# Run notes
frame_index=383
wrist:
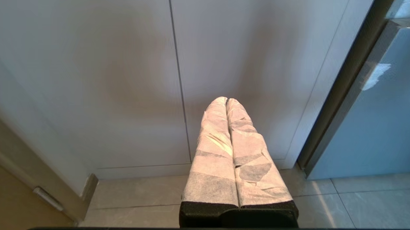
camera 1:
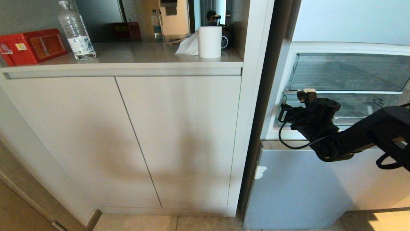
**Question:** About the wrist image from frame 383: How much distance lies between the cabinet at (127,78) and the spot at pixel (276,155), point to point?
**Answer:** 780 millimeters.

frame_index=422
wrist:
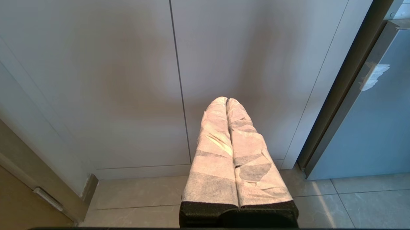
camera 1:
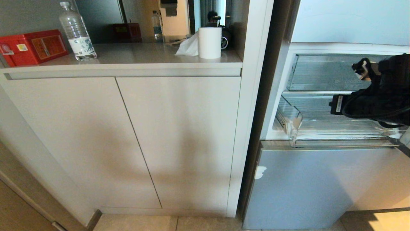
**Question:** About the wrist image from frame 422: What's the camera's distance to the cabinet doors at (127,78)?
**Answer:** 695 millimeters.

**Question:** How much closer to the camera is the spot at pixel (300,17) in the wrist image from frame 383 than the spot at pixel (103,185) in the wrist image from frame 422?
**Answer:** 524 millimeters.

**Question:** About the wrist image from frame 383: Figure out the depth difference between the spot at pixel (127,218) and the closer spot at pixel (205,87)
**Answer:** 259 millimeters.

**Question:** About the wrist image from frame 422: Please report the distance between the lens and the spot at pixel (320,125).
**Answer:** 934 millimeters.

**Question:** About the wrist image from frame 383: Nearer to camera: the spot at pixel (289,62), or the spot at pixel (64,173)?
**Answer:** The spot at pixel (289,62).

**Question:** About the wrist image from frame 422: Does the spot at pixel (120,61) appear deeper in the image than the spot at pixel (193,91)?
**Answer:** No.

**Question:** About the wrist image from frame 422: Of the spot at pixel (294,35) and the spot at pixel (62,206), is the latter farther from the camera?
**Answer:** Yes.

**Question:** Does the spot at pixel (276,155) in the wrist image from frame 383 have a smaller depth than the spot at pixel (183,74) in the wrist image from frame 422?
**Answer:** No.

